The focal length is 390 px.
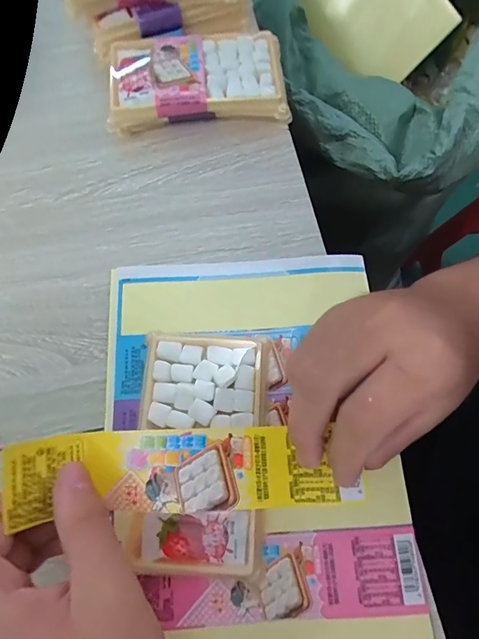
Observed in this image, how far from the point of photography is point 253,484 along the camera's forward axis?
18.9 cm

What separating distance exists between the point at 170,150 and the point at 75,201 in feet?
0.274

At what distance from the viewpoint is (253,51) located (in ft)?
1.029

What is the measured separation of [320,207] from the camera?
52.8 cm

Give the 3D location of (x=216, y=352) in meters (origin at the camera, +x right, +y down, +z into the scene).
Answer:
(-0.014, 0.021, 0.246)

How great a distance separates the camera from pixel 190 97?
0.950 feet

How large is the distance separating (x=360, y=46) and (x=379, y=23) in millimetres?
94

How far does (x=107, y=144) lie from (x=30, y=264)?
0.114 meters

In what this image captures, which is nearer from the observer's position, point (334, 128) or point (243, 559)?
point (243, 559)

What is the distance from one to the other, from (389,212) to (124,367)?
409 millimetres

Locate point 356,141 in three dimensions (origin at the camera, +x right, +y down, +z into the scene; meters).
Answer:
(0.117, -0.178, 0.392)

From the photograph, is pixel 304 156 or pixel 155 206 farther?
pixel 304 156

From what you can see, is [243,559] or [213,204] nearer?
[243,559]

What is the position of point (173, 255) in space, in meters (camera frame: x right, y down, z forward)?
(-0.047, -0.046, 0.279)

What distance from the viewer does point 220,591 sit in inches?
8.48

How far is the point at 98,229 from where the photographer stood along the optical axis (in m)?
0.286

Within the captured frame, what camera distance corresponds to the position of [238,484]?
188 mm

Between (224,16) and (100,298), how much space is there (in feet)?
0.907

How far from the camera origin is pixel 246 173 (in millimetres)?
302

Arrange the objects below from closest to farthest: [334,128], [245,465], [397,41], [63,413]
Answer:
[245,465], [63,413], [334,128], [397,41]

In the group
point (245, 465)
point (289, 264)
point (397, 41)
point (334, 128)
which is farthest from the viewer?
point (397, 41)

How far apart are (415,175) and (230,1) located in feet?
0.725

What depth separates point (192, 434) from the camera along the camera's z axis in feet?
0.635
